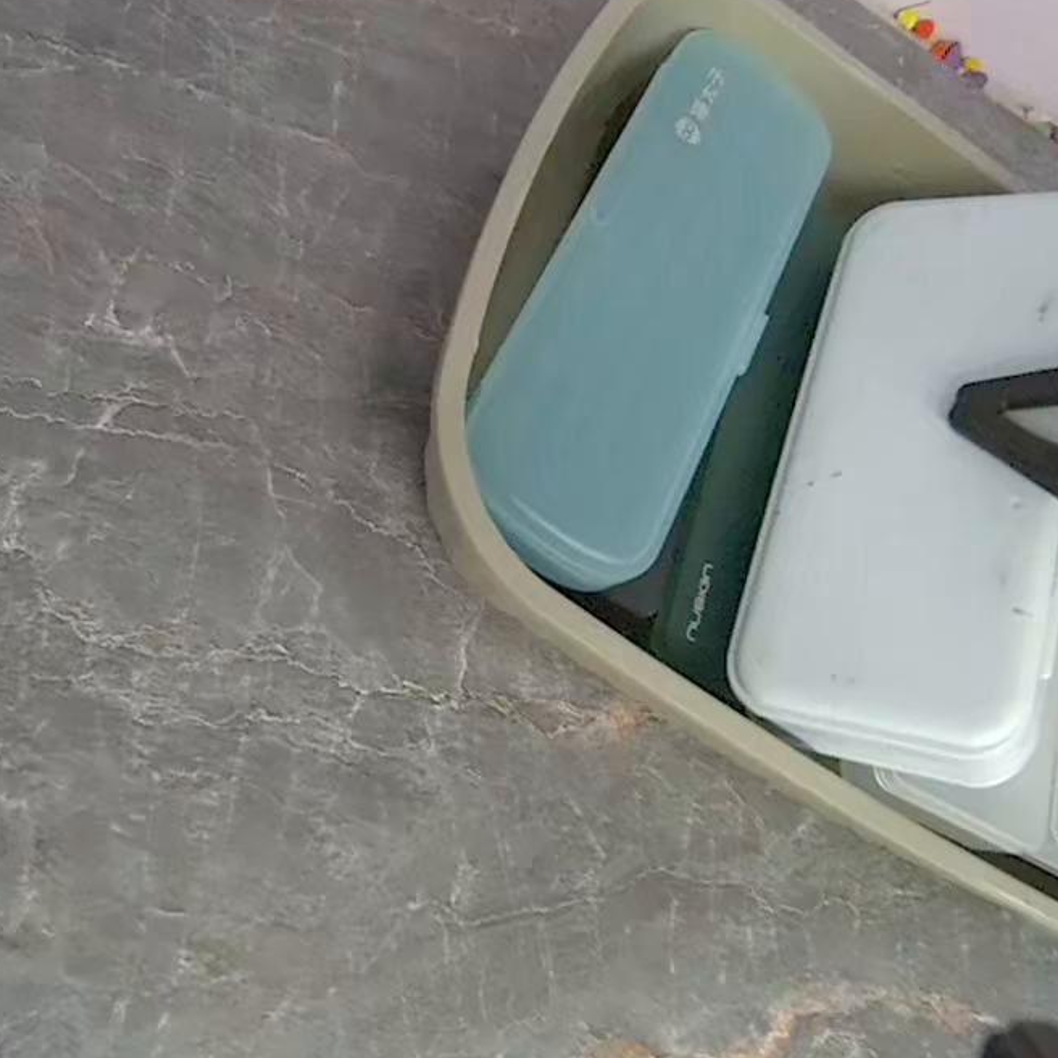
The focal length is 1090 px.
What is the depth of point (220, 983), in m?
0.312
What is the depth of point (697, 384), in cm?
37.1
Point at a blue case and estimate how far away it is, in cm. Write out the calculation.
Position in the image: (621, 355)
Edge pixels: (545, 267), (747, 359)
Span in pixels = sqrt((747 - 545)^2 + (359 - 267)^2) = 222 px
Actual span ≈ 8.0 cm
Depth = focal length * actual span / span in pixels = 1090 * 8.0 / 222 = 39.3 cm
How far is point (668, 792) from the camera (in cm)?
38.2
